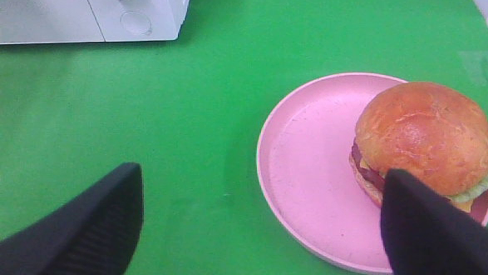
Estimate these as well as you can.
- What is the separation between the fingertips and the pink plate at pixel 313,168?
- about 27.9 cm
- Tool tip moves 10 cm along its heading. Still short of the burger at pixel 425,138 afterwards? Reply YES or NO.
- YES
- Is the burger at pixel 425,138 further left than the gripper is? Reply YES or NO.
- NO
